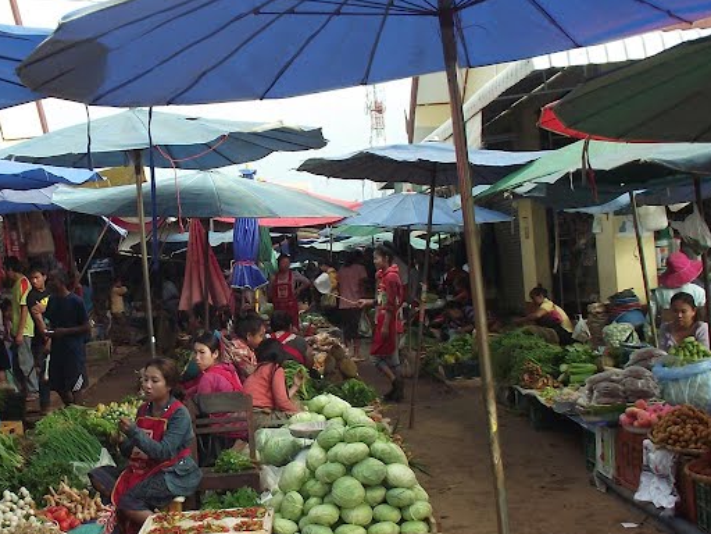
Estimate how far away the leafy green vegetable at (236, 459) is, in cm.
709.8
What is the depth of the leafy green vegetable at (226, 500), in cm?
661.3
